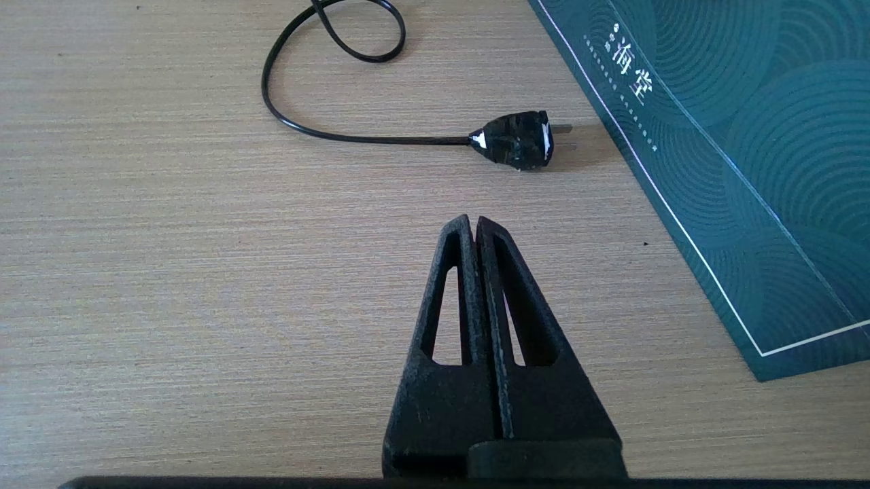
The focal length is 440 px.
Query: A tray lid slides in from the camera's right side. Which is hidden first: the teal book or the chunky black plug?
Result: the teal book
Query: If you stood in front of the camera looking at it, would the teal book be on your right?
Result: no
